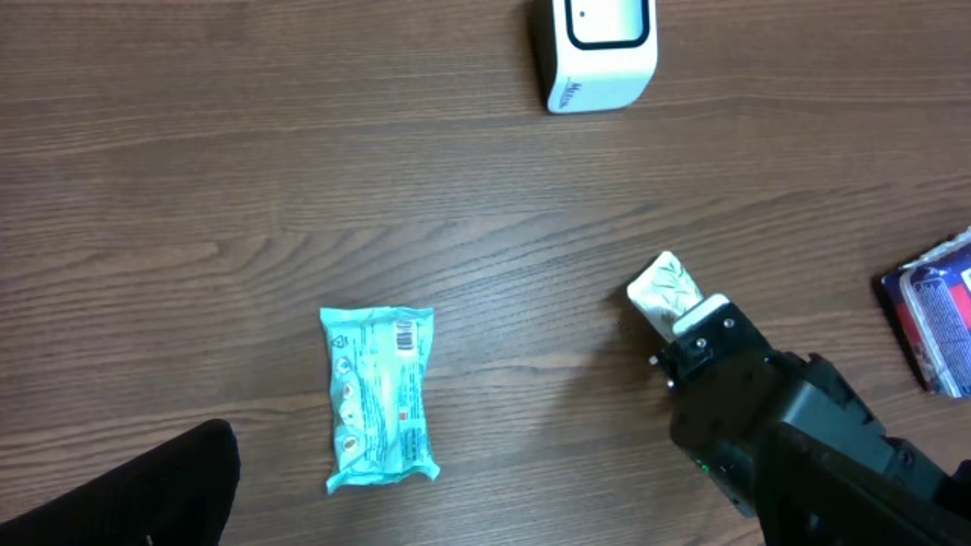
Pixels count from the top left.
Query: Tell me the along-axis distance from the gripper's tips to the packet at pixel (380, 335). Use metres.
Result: Around 0.239 metres forward.
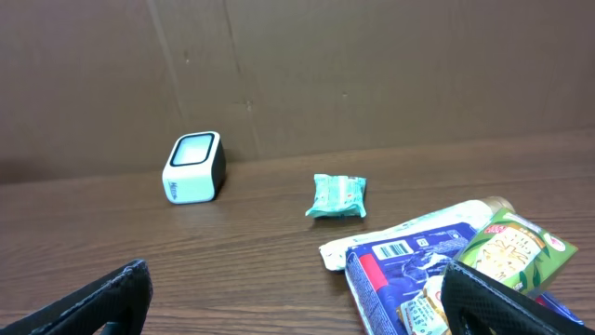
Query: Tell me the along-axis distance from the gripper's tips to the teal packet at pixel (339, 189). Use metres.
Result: Around 0.324 metres forward.
